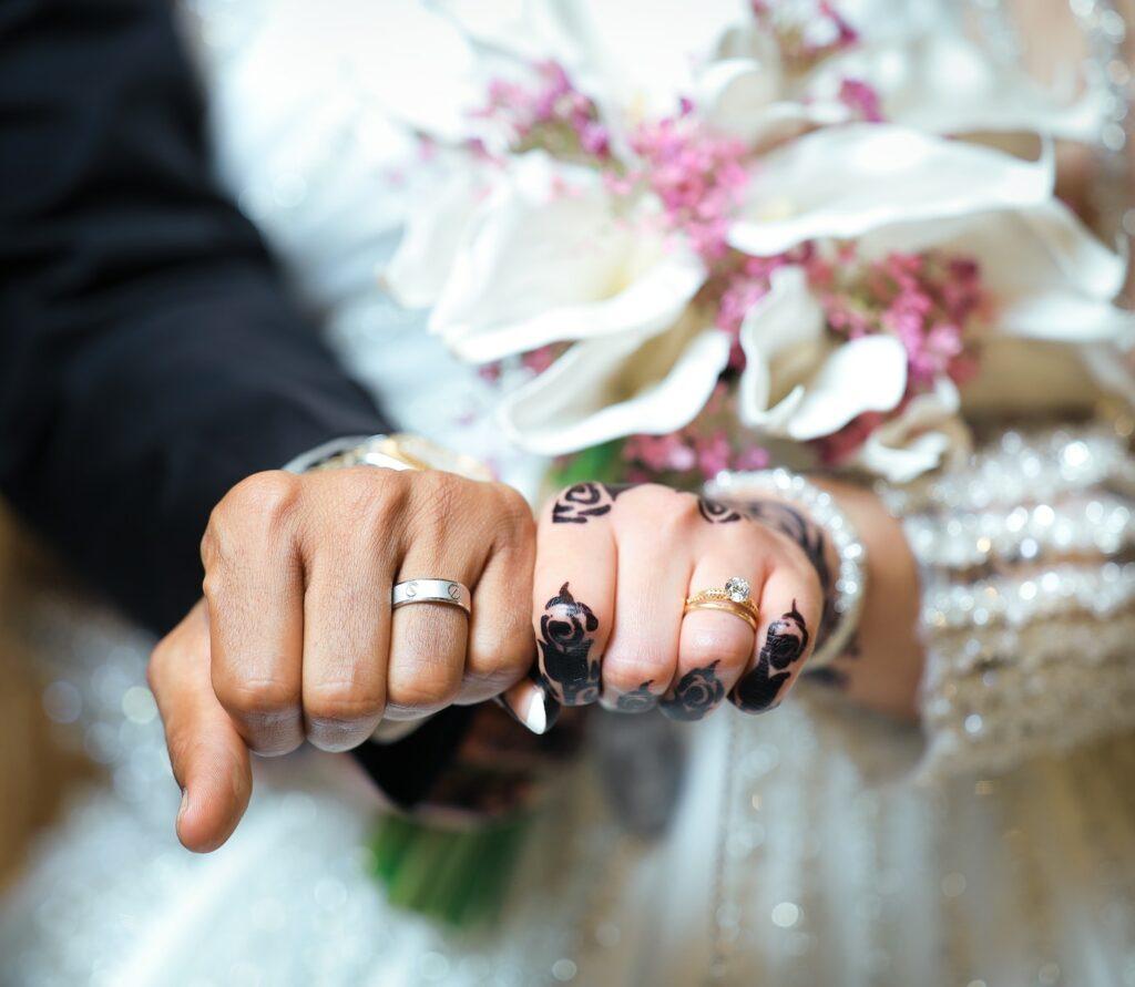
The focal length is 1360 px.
1. Say the depth of the silver bangle at (834, 530). Report lengths in centimetres.
42.2 centimetres
2. Which one is more distant from the lens: the diamond ring at (726, 602) or the flower petal at (879, 185)?
The flower petal
3. What depth would a depth sensor at the camera report for the silver ring at (431, 594) (centimetres)?
33.4 centimetres
4. How long would a straight line from the flower petal at (879, 185) to the silver ring at (431, 594) be (centimetres)?
20.0 centimetres
